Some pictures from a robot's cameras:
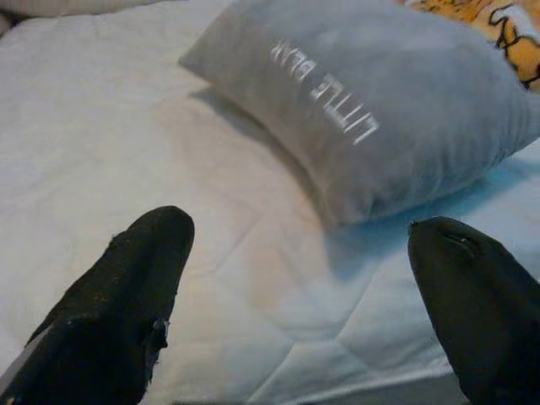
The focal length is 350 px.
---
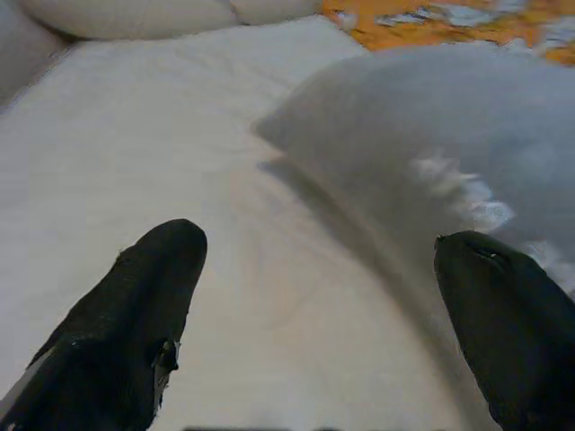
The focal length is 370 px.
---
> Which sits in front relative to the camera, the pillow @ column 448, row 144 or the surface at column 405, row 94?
the pillow @ column 448, row 144
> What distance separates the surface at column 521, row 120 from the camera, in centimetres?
roughly 21 centimetres
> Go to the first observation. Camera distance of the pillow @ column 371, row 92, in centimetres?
roughly 27 centimetres
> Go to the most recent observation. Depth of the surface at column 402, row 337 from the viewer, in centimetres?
roughly 28 centimetres
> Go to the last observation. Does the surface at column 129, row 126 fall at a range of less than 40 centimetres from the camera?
no
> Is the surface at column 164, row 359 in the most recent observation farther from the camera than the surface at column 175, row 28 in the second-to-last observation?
no
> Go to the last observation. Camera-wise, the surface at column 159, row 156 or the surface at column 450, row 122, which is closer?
the surface at column 450, row 122
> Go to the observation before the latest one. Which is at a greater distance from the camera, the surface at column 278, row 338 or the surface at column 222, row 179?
the surface at column 222, row 179
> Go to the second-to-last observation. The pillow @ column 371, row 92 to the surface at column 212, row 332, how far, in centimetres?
roughly 23 centimetres
